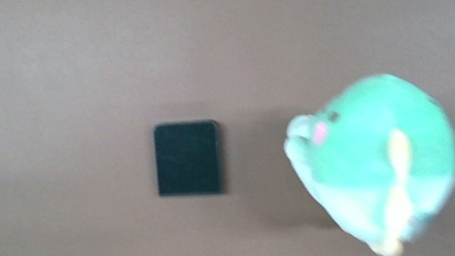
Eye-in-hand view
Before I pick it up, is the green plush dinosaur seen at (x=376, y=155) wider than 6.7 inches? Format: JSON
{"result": false}
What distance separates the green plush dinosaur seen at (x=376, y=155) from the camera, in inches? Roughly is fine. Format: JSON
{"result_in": 12}
